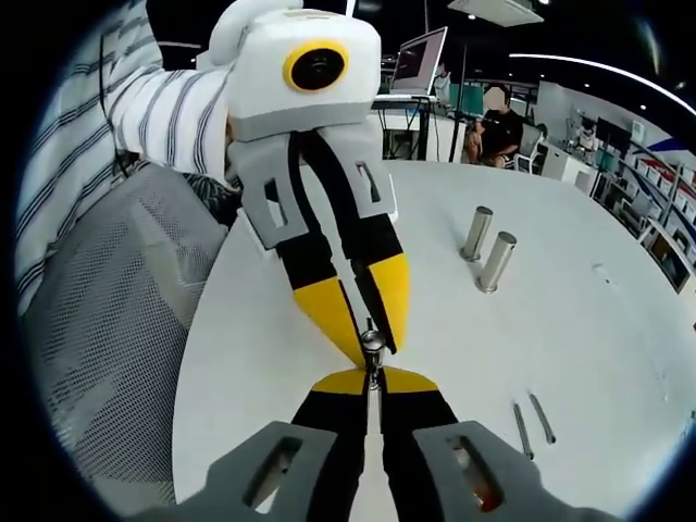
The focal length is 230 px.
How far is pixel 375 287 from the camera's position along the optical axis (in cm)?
10.6

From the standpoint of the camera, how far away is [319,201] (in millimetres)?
361

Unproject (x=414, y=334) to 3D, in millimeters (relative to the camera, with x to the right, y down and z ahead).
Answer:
(44, 57, 185)

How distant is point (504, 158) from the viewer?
163.5 centimetres

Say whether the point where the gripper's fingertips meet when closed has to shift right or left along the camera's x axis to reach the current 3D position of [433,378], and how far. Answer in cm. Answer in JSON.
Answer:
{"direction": "right", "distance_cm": 4.9}

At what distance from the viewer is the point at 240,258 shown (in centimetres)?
25.7

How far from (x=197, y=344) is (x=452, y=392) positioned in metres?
0.223

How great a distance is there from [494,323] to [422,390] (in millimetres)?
146

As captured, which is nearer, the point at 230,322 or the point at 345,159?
the point at 345,159

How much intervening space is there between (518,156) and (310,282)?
7.708 feet

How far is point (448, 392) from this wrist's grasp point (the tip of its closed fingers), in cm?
7.0

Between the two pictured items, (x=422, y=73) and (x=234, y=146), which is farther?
(x=422, y=73)

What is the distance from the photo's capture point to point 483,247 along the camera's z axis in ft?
0.900

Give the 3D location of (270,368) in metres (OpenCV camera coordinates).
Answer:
(-0.072, 0.080, 0.159)

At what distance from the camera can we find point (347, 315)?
99 mm

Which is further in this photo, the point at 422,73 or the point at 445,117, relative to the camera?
the point at 445,117

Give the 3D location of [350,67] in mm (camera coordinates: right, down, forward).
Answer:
(-5, -86, 72)

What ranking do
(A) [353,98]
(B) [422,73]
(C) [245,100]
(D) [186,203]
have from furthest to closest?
1. (B) [422,73]
2. (D) [186,203]
3. (A) [353,98]
4. (C) [245,100]

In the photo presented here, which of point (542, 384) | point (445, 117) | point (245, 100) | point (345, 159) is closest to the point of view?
point (245, 100)

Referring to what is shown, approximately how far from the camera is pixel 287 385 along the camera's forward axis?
14.9 centimetres

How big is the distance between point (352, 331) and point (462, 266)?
7.47 inches

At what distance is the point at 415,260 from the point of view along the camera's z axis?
25.4 centimetres

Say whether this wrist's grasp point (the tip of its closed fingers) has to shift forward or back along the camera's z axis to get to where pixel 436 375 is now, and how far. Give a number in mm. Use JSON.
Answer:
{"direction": "forward", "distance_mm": 30}

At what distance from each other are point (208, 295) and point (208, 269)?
64 millimetres

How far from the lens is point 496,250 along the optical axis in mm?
191

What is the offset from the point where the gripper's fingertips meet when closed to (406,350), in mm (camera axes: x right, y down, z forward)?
(31, 6, 48)

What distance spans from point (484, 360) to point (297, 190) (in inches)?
7.25
